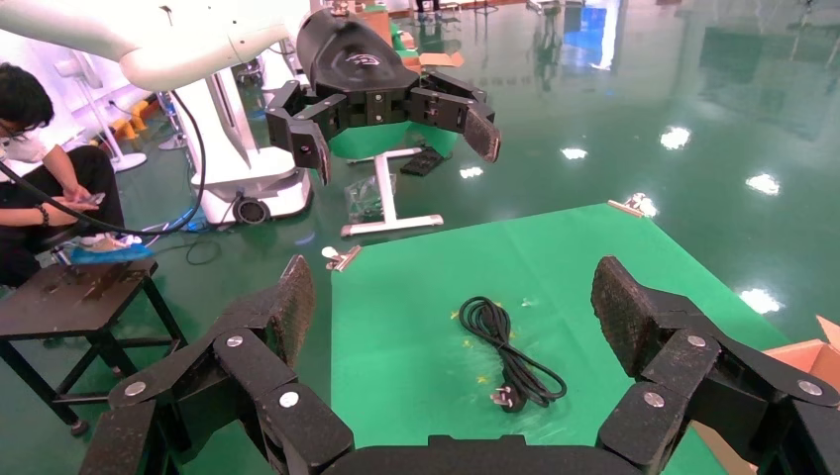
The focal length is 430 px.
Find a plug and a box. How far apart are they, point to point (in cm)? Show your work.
Plug: at (505, 398), depth ≈ 50.8 cm
Box: at (812, 356), depth ≈ 49.5 cm
Gap across the image ≈ 35.7 cm
Depth gap = 50.8 − 49.5 = 1.3 cm
Straight-line distance = √(gap across the image² + depth gap²) = √(35.7² + 1.3²) = 35.7 cm
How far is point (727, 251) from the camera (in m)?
1.752
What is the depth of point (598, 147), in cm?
256.8
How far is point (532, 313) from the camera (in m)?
0.642
